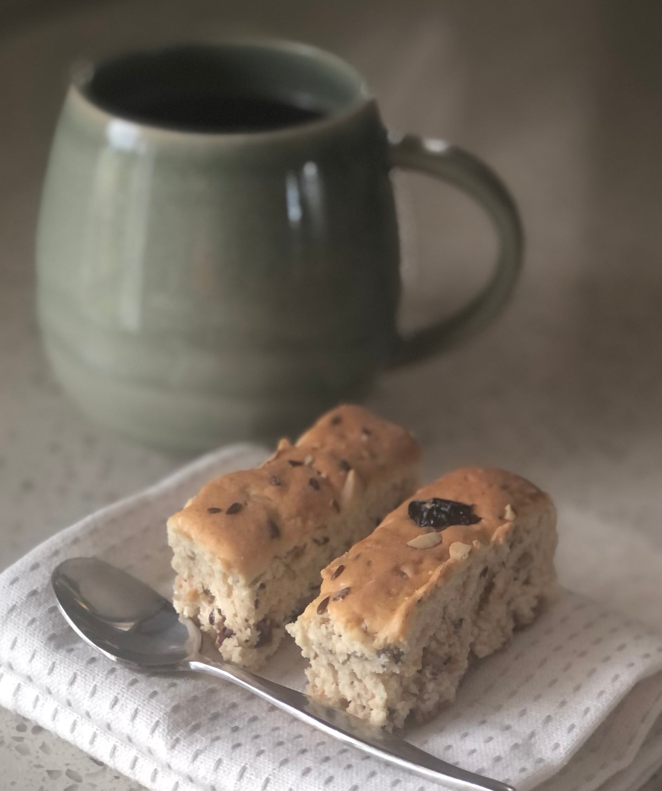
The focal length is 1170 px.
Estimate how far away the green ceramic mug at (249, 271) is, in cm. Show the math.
Edges: (36, 246), (523, 246)
Real span ≈ 13.4 cm
Apparent span = 523 − 36 = 487 px
Depth = focal length × real span ÷ apparent span = 1170 × 13.4 ÷ 487 = 32.2 cm
